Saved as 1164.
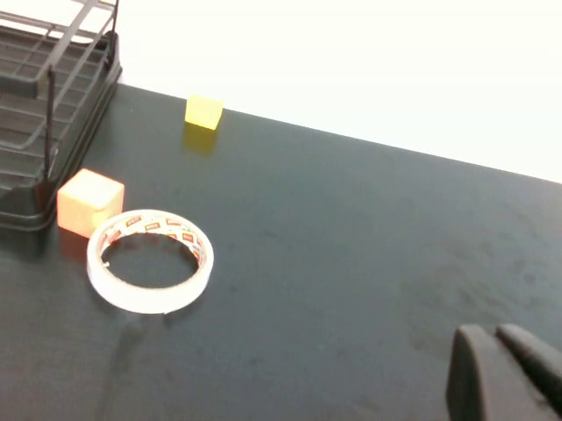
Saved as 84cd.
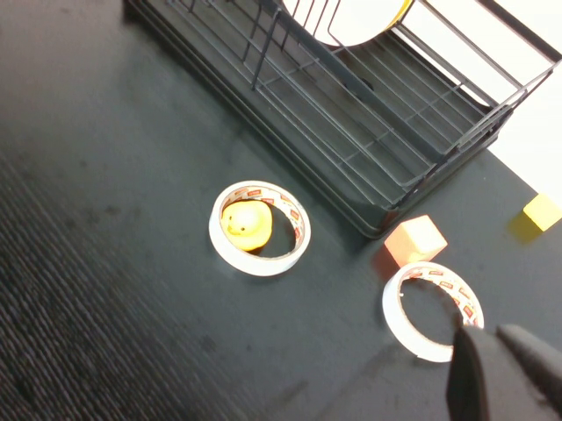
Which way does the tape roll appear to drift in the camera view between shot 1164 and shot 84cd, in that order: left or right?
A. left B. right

B. right

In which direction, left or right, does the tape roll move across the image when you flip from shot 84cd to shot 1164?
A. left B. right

A. left

